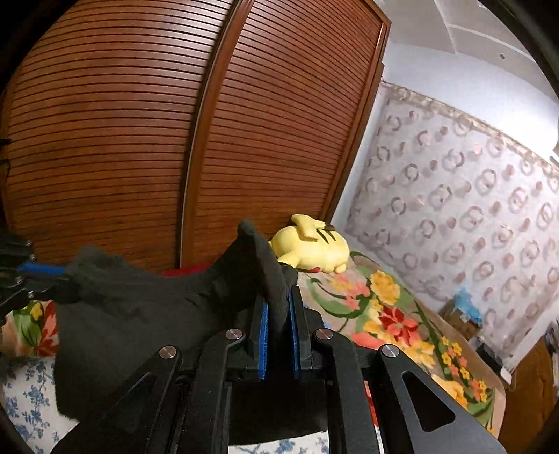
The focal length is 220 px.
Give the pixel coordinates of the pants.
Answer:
[146, 307]

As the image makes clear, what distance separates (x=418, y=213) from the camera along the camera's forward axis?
1.154m

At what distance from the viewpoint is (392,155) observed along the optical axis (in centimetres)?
119.3

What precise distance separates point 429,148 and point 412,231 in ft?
1.726

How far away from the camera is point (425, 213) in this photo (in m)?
1.119

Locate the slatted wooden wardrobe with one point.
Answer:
(174, 139)

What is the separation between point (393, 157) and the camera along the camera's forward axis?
1.191m

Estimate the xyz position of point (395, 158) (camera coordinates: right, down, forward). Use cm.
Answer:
(72.1, -49.5, 118.2)

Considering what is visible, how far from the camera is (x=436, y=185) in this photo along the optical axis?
1035mm

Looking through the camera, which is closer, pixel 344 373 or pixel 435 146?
pixel 344 373

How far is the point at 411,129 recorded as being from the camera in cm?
105.8

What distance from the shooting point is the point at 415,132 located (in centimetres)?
104.4

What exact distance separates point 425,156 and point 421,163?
0.167ft

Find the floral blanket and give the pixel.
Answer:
(391,314)

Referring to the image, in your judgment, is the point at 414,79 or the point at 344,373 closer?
the point at 344,373

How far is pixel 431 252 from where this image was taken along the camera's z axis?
1123mm

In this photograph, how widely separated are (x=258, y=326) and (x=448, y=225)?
1376mm

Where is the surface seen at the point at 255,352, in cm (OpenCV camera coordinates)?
(-0.8, 4.0, 7.0)
